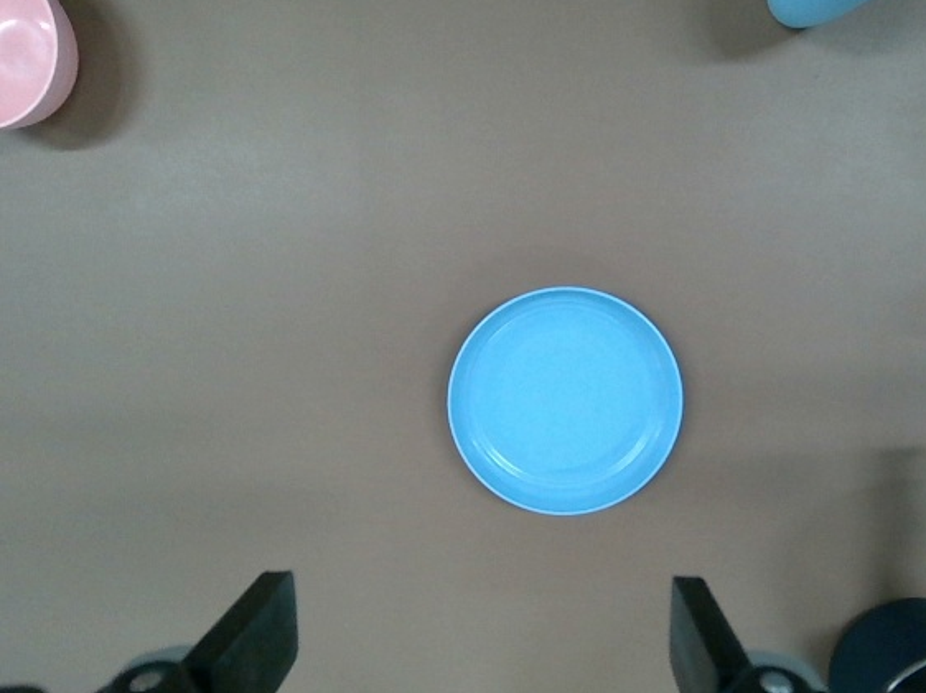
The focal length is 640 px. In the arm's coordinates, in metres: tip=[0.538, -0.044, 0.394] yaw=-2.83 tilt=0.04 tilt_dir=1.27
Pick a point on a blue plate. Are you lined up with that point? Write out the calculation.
Blue plate: at (567, 399)
Spot straight below the gripper: (525, 361)
Gap right in the image: about 0.036 m
Gap up in the image: about -0.034 m
Image right, in the arm's axes = (cos(yaw), sin(yaw)) = (cos(-2.83), sin(-2.83)) = (-0.952, -0.307)
Image up, in the arm's axes = (-sin(yaw), cos(yaw)) = (0.307, -0.952)
Move = gap right * image right + gap up * image up = 0.036 * (-0.952, -0.307) + (-0.034) * (0.307, -0.952) = (-0.045, 0.021) m
New position = tip + move = (0.538, -0.044) + (-0.045, 0.021) = (0.493, -0.023) m
Distance to move = sqrt((-0.045)^2 + 0.021^2) = 0.050 m
Lined up (within 0.02 m)? 0.050 >= 0.02, so no
